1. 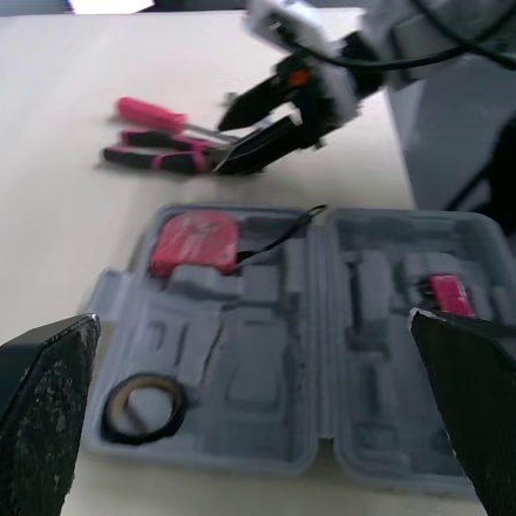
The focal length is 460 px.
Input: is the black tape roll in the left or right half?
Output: Left
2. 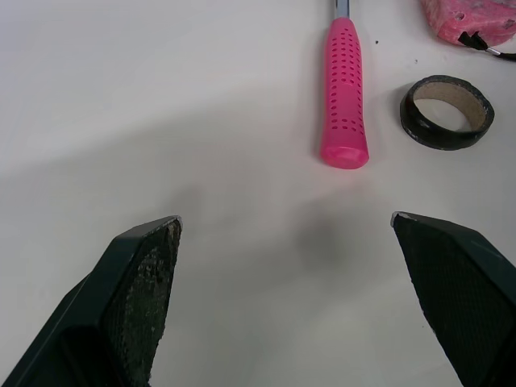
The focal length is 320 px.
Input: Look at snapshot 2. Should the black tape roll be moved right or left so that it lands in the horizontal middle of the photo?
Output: Left
